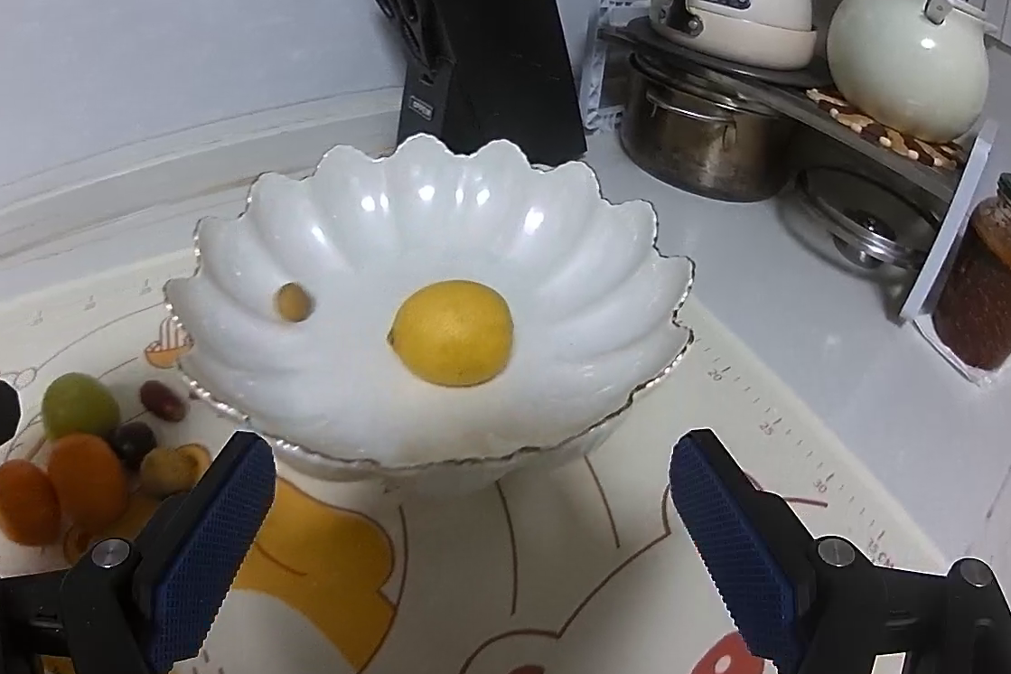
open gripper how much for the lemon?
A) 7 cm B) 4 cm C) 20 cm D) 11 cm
A
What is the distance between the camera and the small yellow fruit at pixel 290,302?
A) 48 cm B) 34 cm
B
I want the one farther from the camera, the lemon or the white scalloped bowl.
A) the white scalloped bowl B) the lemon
A
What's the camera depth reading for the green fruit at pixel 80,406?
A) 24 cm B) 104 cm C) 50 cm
A
